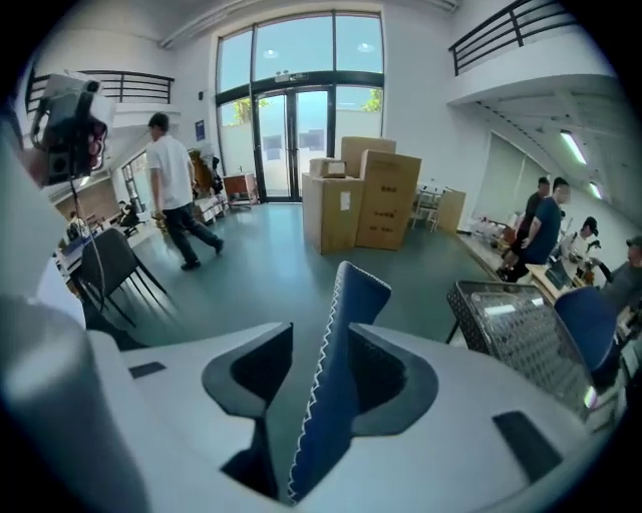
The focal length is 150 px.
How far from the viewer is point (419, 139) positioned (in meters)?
2.11

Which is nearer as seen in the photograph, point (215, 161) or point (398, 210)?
point (398, 210)

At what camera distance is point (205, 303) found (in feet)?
3.68

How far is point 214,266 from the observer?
1.54m

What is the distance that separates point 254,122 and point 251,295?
3447 millimetres

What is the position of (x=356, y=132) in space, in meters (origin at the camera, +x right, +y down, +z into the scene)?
(0.766, -2.357, 2.480)

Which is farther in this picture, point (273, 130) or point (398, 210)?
point (273, 130)

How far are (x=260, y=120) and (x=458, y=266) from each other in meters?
4.36

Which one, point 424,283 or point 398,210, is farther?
point 398,210

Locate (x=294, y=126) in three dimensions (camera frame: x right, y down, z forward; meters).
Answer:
(-0.464, -2.526, 2.514)

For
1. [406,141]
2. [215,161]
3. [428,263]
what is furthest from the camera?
[215,161]

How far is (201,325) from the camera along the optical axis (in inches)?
37.35

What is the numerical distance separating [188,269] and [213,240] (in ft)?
1.50

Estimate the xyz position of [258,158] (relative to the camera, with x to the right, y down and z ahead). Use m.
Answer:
(-1.309, -2.076, 2.924)

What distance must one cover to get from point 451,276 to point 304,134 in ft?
11.26

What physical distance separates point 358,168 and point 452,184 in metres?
2.35

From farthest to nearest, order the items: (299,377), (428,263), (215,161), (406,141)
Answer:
1. (215,161)
2. (406,141)
3. (428,263)
4. (299,377)

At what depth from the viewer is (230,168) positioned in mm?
3075

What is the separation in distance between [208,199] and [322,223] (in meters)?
2.36

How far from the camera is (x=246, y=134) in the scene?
2.64 metres

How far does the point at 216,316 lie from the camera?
3.391 ft

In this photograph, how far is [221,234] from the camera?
2148 millimetres

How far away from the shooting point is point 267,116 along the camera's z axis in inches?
96.06
